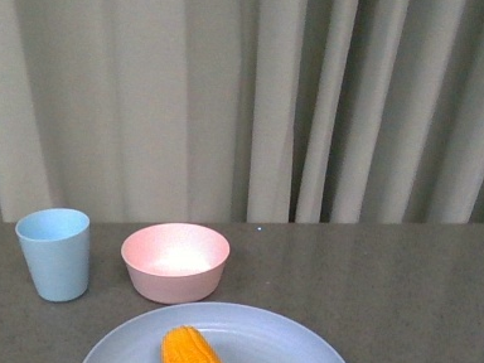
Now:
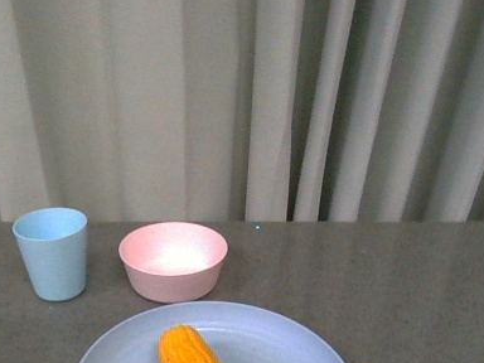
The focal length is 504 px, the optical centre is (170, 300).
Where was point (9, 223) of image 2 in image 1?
[12, 224]
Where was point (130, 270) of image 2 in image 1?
[132, 271]
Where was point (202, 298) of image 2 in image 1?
[204, 299]
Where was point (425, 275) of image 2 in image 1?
[427, 277]
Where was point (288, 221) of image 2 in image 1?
[289, 222]
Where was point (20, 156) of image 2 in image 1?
[23, 157]
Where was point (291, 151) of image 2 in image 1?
[293, 153]
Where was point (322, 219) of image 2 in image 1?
[323, 221]
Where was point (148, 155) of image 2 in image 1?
[150, 156]
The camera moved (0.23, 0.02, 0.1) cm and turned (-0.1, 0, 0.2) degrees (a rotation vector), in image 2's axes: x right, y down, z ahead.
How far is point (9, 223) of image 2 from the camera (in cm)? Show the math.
In image 1: (12, 224)
Lens distortion: small
Corrected for the turn = (12, 224) rotated by (0.1, 0, -0.2) degrees = (12, 224)
Parallax in x = 12 - 9 = 3 px, too small to triangulate
Depth by eye: about 74.0 cm
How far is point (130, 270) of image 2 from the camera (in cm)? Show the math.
In image 1: (132, 271)
Lens distortion: small
Corrected for the turn = (132, 271) rotated by (0.1, 0, -0.2) degrees = (132, 270)
Parallax in x = 132 - 130 = 2 px, too small to triangulate
Depth by eye: about 54.6 cm
